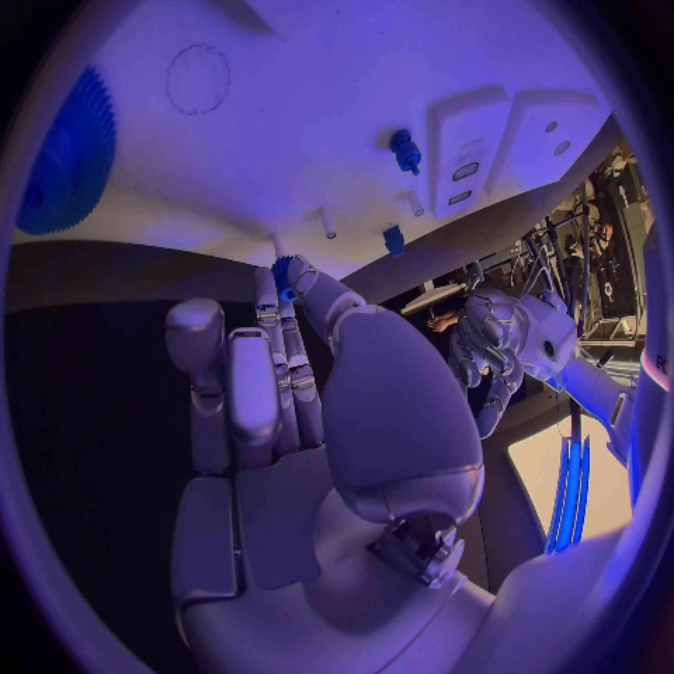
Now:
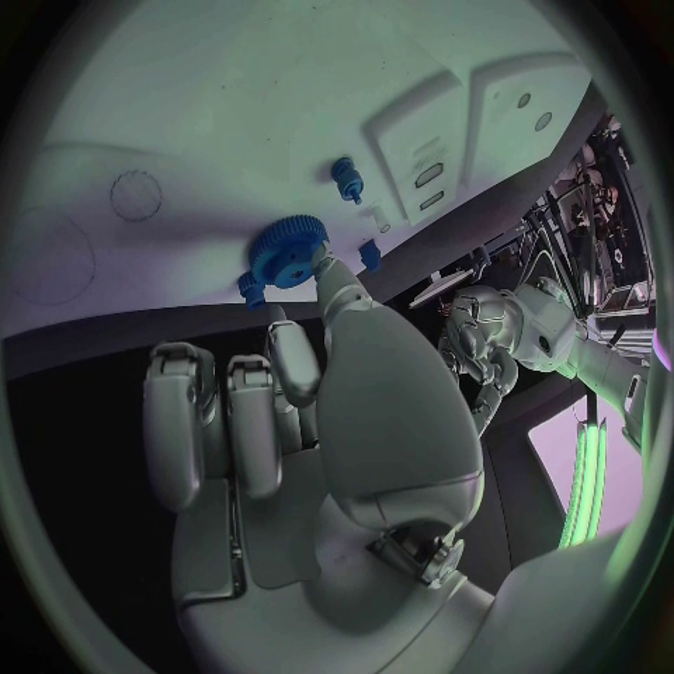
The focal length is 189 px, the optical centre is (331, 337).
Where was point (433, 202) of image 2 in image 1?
[460, 200]
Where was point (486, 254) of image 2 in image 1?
[480, 270]
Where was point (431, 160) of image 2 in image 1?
[471, 158]
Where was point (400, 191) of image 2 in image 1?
[439, 180]
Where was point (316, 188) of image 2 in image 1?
[372, 153]
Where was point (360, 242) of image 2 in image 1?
[385, 226]
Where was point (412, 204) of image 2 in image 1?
[443, 196]
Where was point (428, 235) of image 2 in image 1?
[442, 236]
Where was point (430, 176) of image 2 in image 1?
[466, 172]
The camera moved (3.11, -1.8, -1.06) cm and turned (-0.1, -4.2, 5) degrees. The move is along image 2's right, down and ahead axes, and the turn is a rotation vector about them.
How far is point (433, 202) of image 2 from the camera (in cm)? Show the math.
Same point in image 1: (460, 200)
Lens distortion: too large to triangulate
Depth by eye ≈ 14.0 cm
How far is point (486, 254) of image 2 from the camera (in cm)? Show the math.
Same point in image 1: (480, 270)
Lens distortion: too large to triangulate
Depth by eye ≈ 96.0 cm
